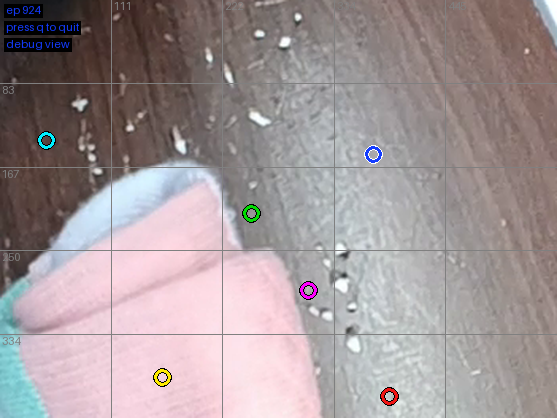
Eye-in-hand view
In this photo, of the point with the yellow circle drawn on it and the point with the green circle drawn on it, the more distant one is the point with the green circle drawn on it.
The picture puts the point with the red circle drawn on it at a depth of 12.6 centimeters.
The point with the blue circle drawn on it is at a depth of 14.1 centimeters.
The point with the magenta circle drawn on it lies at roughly 12.9 centimeters from the camera.
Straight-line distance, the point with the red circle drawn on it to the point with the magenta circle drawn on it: 3.4 centimeters.
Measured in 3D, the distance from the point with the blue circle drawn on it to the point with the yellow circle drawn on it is 8.7 centimeters.
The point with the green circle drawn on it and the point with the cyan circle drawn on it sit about 5.5 centimeters from each other.
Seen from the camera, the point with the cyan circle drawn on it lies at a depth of 12.5 centimeters.
